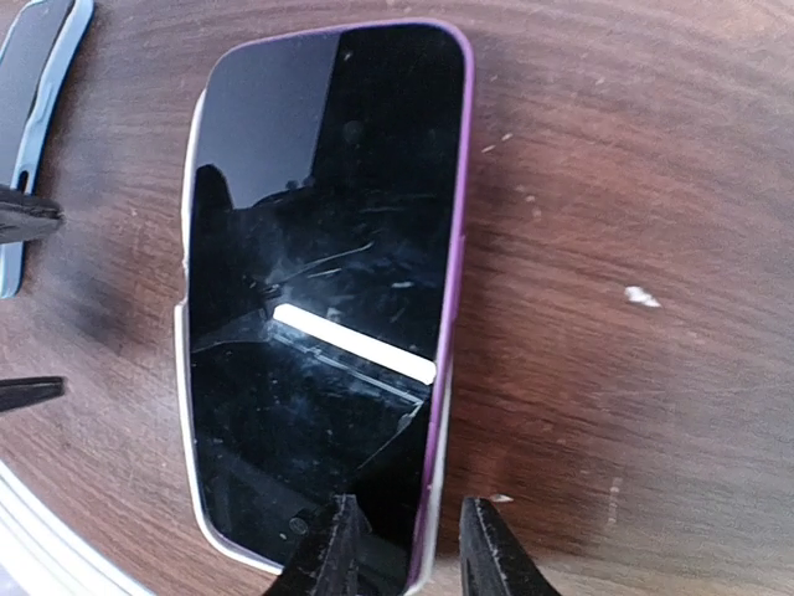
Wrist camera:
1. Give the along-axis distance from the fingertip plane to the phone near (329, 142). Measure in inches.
1.3 inches
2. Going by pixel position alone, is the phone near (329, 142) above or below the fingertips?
above
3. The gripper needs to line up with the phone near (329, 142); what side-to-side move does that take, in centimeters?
left by 1.8 centimeters
